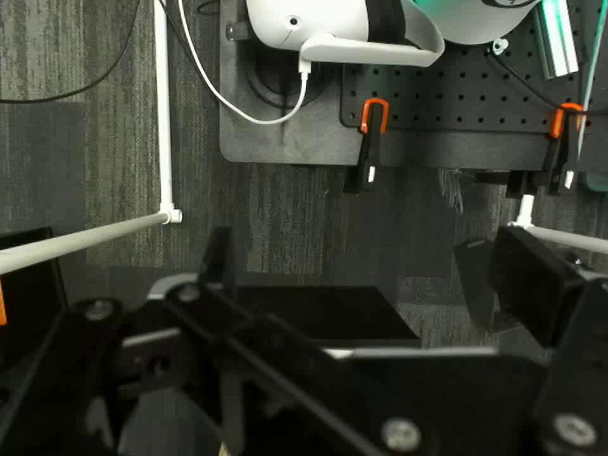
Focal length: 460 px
Pixel (434, 422): more than 0.1 m from the lens or not? True or false?
False.
Estimate the true distance between pixel (495, 347) and pixel (37, 149). (in meters) Tell me briefly.
Roughly 1.56 m in a straight line.
distance from camera to pixel (37, 149)? (in meters) Answer in a sentence.
It's roughly 1.37 m from the lens.
Quick one: pixel (495, 347) nearer the lens than pixel (549, 390)? True or false?
False.
Can you tell how far pixel (26, 164) is from the camera? (in meters) Tell me briefly.
Roughly 1.37 m from the viewpoint.
